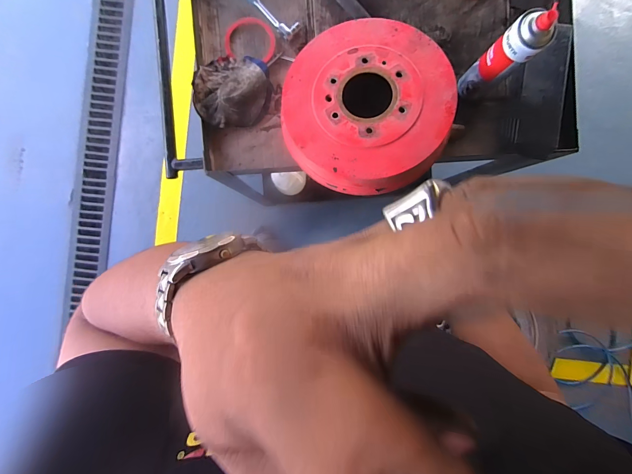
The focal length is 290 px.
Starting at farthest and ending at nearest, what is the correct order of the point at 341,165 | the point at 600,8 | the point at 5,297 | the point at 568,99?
the point at 5,297
the point at 600,8
the point at 568,99
the point at 341,165

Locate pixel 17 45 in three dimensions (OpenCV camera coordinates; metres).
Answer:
(-1.486, -0.953, 1.427)

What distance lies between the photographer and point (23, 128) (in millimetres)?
1472

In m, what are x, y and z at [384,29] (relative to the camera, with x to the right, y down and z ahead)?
(0.128, -0.393, 0.542)

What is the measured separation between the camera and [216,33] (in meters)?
0.63

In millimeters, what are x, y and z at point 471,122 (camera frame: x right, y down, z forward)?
(343, -252, 634)

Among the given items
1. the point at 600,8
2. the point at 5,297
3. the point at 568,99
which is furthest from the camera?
the point at 5,297

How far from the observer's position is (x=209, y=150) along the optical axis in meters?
0.63

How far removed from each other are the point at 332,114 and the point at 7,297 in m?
2.19

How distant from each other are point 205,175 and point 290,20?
1.280ft

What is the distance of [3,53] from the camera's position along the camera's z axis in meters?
1.42

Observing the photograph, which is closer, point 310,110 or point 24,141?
point 310,110

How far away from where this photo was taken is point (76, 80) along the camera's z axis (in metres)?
1.55

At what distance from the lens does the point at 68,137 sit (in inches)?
63.02

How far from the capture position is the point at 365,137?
518 mm

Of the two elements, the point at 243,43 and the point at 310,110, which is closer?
the point at 310,110

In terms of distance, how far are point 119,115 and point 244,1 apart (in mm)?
1176

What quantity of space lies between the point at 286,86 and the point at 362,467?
57.5 cm

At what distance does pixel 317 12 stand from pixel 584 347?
6.480 ft

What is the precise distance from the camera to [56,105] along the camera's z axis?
1.54 m

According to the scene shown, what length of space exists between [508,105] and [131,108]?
1.66m

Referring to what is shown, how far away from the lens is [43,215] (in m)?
1.64
